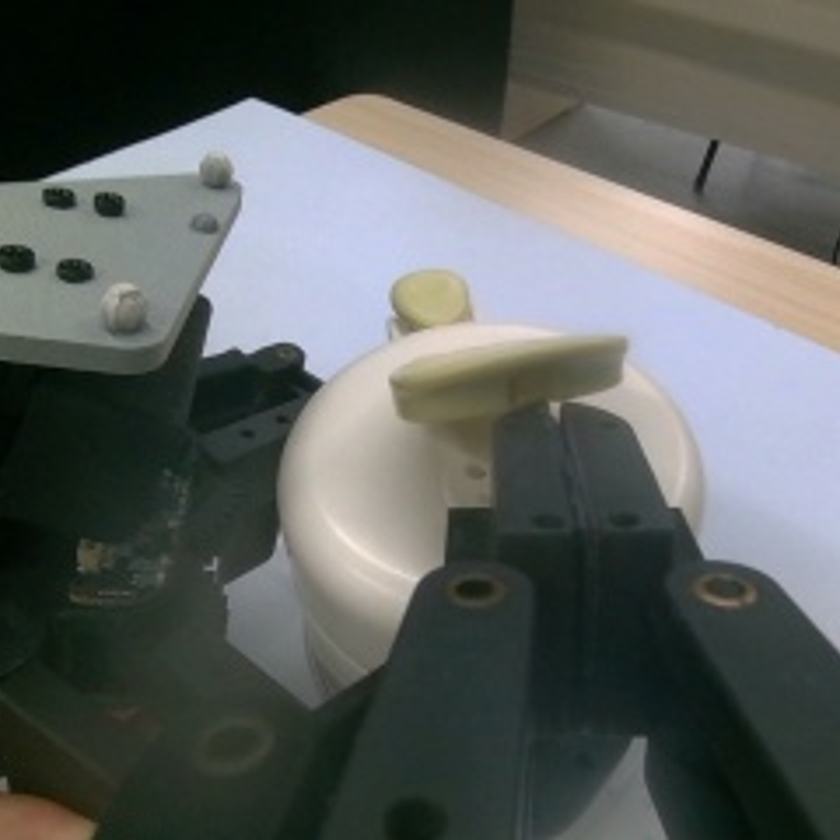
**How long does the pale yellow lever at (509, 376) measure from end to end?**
I'd say 1.2 in.

